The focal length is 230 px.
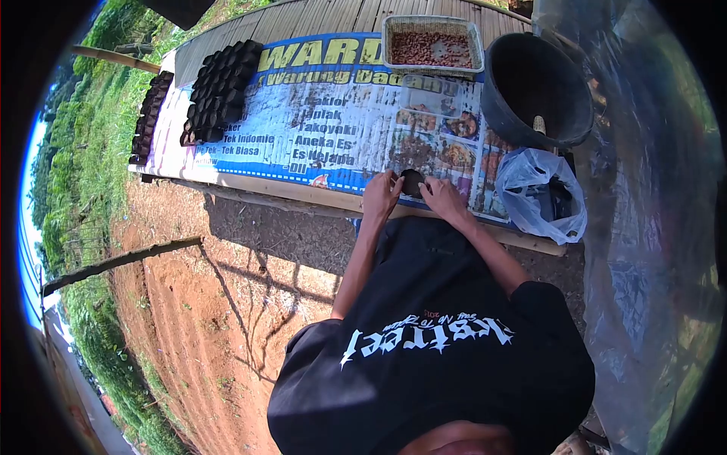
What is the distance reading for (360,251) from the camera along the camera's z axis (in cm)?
48.3

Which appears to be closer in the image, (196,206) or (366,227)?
(366,227)

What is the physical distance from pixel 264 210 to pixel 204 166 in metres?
0.785

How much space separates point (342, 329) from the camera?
322 millimetres

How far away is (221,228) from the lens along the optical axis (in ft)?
5.108

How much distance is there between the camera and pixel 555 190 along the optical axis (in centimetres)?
49.2

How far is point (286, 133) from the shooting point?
2.158 feet

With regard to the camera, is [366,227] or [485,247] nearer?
[485,247]

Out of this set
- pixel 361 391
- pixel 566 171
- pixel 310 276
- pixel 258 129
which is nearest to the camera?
pixel 361 391

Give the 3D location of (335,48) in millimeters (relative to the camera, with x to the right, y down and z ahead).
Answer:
(-137, -605, 579)

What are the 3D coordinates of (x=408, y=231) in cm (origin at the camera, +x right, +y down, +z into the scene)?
(7.2, -0.4, 53.6)

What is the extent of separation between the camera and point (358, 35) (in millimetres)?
559

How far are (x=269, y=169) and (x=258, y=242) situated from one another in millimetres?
1026

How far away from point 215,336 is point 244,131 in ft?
6.642

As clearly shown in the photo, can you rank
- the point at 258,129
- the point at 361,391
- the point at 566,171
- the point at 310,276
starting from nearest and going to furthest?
the point at 361,391
the point at 566,171
the point at 258,129
the point at 310,276

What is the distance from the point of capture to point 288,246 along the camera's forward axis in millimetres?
1503

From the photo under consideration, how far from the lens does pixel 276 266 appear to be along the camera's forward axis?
5.040ft

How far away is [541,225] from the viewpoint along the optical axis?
465 mm

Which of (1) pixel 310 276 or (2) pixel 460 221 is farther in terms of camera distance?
(1) pixel 310 276

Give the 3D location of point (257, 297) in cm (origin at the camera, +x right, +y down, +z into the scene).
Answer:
(-96.0, 51.7, 164.8)

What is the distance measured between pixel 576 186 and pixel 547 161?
0.119 meters

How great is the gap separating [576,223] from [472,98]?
0.448 meters

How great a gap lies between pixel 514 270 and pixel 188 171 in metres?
1.194
